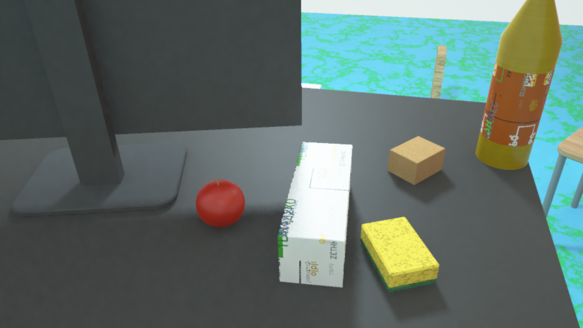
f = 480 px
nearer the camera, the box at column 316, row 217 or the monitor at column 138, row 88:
The box
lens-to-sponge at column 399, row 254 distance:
20.6 in
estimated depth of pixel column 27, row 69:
24.0 in
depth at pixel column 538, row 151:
101.7 in
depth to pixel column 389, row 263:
20.1 in
